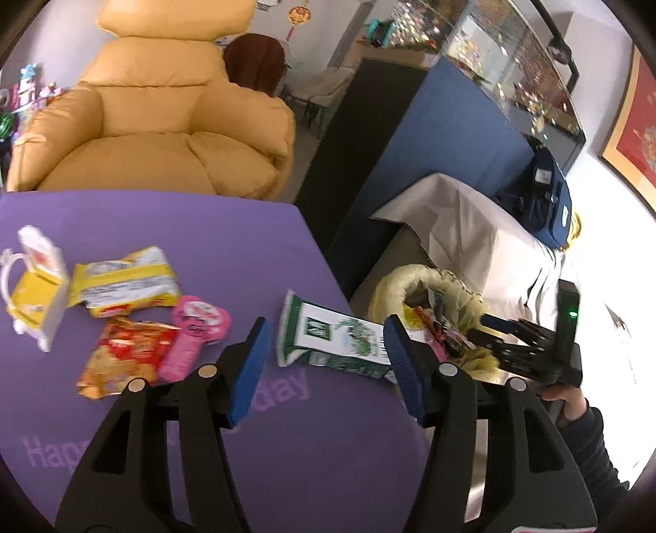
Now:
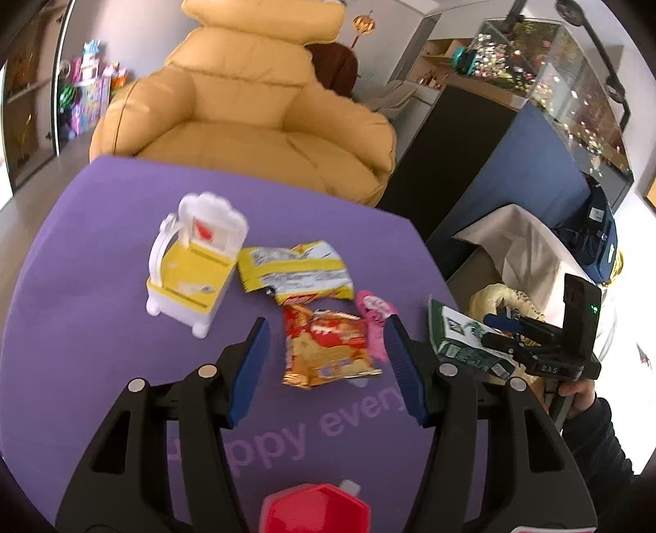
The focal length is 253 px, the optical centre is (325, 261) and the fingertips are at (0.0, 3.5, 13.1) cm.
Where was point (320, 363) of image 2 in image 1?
[108, 377]
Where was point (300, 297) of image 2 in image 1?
[112, 309]
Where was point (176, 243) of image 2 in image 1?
[26, 270]
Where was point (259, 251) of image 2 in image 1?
[92, 267]
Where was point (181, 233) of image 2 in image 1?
[25, 261]
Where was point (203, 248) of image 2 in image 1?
[43, 272]
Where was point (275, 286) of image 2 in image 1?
[89, 300]
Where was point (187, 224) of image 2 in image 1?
[26, 252]
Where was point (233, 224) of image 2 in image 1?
[45, 249]
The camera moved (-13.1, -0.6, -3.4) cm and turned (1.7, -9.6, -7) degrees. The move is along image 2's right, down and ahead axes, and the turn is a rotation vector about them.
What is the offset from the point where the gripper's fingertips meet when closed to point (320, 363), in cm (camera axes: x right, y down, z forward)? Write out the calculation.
In image 1: (108, 377)
Lens distortion: too large to triangulate
Depth ≈ 16.0 cm
Right of the camera ≈ -0.4 cm
Down from the camera ≈ 6.9 cm
From the fingertips = (right, down, depth) − fingertips = (-0.4, 6.9, 16.0) − (0.0, 3.5, 13.1) = (-0.4, 3.4, 2.9) cm
Is that point where the fingertips would close? no
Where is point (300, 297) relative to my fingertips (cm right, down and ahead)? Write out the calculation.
In image 1: (112, 309)
Lens distortion: too large to triangulate
Depth ≈ 21.1 cm
Right of the camera = (x − centre x) × depth / focal length = (300 − 325) × 21.1 / 253 = -2.1 cm
Down from the camera = (y − centre y) × depth / focal length = (297 − 261) × 21.1 / 253 = 3.0 cm
From the fingertips = (right, down, depth) − fingertips = (-2.1, 3.0, 21.1) − (0.0, 3.5, 13.1) = (-2.1, -0.5, 8.0) cm
Is that point where the fingertips would close? no
